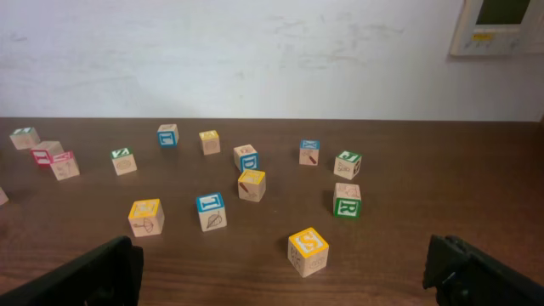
**Question:** To get to the W-sided cube @ (210,205), must the green R-sided cube @ (346,203) move right or left in the picture?
(1) right
(2) left
**Answer:** 2

**Question:** Would you say the green R-sided cube @ (346,203) is narrower than 0.6 in?
(1) No
(2) Yes
**Answer:** 1

**Question:** With the gripper camera view in mind, would the W-sided cube @ (210,205) be narrower than 2 in?
(1) Yes
(2) No
**Answer:** 1

